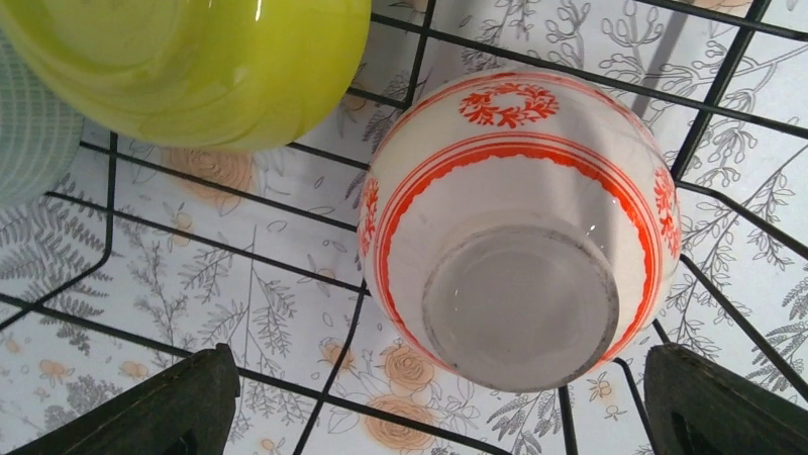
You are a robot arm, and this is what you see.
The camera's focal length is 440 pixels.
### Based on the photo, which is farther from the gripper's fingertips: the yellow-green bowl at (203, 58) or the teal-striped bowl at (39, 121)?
teal-striped bowl

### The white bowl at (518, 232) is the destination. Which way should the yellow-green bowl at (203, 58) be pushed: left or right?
right

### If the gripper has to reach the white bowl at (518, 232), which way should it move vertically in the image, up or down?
up

